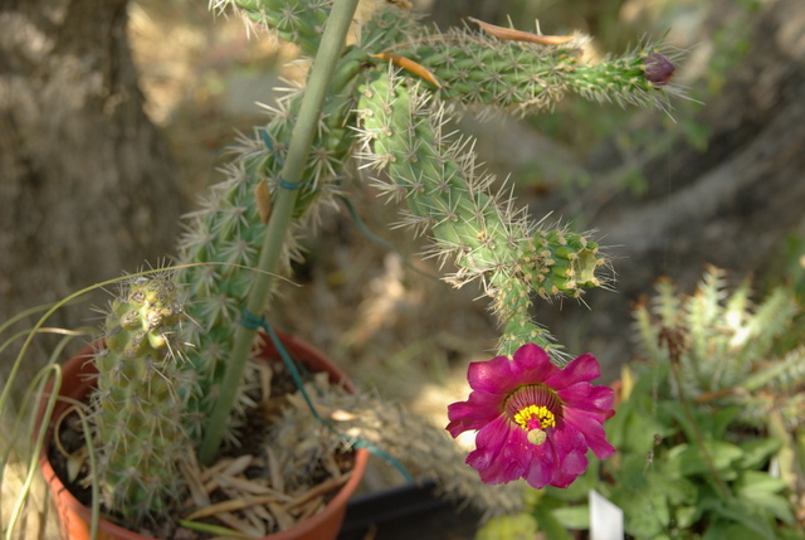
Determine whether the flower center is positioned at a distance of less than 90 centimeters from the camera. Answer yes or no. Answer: yes
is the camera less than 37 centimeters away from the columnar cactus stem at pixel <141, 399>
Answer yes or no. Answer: no
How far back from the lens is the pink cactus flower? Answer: The pink cactus flower sits about 45.5 centimeters away.
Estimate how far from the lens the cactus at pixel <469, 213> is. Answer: 47.8 centimeters.
